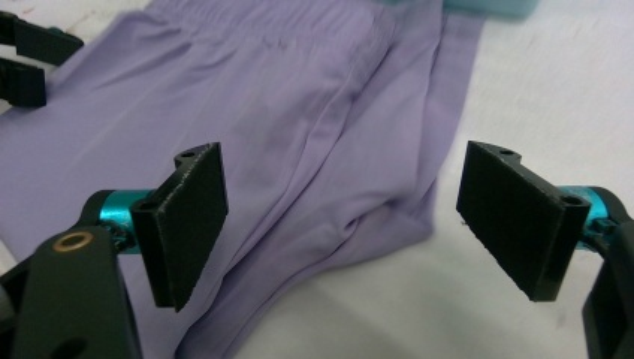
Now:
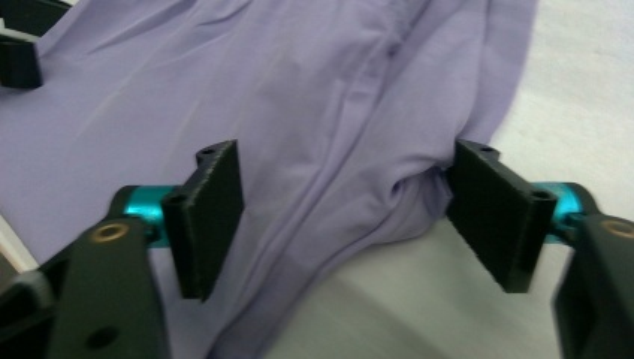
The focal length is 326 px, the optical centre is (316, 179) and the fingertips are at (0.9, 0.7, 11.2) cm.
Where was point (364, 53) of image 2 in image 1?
[326, 98]
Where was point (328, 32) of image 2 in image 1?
[295, 80]
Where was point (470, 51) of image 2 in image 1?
[416, 104]
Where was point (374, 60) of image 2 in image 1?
[335, 105]
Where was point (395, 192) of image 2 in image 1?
[350, 225]
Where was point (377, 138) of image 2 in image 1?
[338, 171]
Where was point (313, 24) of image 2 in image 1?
[286, 73]
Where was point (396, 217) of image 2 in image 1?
[351, 245]
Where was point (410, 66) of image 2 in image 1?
[367, 112]
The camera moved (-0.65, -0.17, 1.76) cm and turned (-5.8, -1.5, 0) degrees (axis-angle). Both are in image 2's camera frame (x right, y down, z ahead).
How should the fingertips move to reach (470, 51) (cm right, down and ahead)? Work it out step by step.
Same point in image 1: (416, 104)
Lens distortion: small
Without the rotation = (416, 104) rotated by (5.8, 1.5, 0) degrees = (429, 67)
Disparity in x = 429 − 470 = -41 px
Pixels from centre = 429 − 316 = 113 px
Depth = (focal length × move right − pixels from centre × move ahead) / disparity = (326 × (-0.65) − 113 × 1.76) / (-41) = (-211.9 − 198.88) / (-41) = -410.78 / (-41) = 10.0 cm
Right of the camera = (x − centre x) × depth / focal length = (470 − 316) × 10.0 / 326 = 4.7 cm
Down from the camera = (y − centre y) × depth / focal length = (51 − 179) × 10.0 / 326 = -3.9 cm
From the fingertips = (right, down, depth) − fingertips = (4.7, -3.9, 10.0) − (0.9, 0.7, 11.2) = (3.8, -4.6, -1.2) cm
Would closing now pinch that exact spot? no
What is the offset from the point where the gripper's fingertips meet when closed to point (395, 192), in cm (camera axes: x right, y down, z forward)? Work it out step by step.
Same point in image 1: (350, 225)
Lens distortion: small
Without the rotation = (350, 225) rotated by (5.8, 1.5, 0) degrees = (358, 192)
Disparity in x = 358 − 395 = -37 px
Pixels from centre = 358 − 316 = 42 px
Depth = (focal length × move right − pixels from centre × move ahead) / disparity = (326 × (-0.65) − 42 × 1.76) / (-37) = (-211.9 − 73.92) / (-37) = -285.82 / (-37) = 7.7 cm
Right of the camera = (x − centre x) × depth / focal length = (395 − 316) × 7.7 / 326 = 1.9 cm
Down from the camera = (y − centre y) × depth / focal length = (192 − 179) × 7.7 / 326 = 0.3 cm
From the fingertips = (right, down, depth) − fingertips = (1.9, 0.3, 7.7) − (0.9, 0.7, 11.2) = (1.0, -0.4, -3.5) cm
Would closing now pinch that exact spot? maybe
